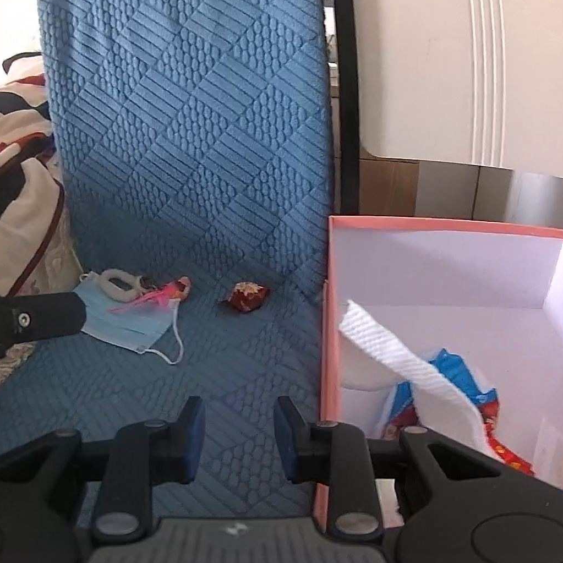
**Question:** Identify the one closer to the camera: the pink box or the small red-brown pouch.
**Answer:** pink box

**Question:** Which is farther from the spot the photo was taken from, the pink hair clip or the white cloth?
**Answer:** pink hair clip

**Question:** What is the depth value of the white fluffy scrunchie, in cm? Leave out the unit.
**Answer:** 55.9

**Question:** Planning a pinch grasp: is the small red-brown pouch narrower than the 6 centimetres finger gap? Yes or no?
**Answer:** yes

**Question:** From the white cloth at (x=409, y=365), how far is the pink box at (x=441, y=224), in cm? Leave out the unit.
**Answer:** 24.0

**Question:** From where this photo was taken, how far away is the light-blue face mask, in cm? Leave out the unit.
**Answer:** 49.4

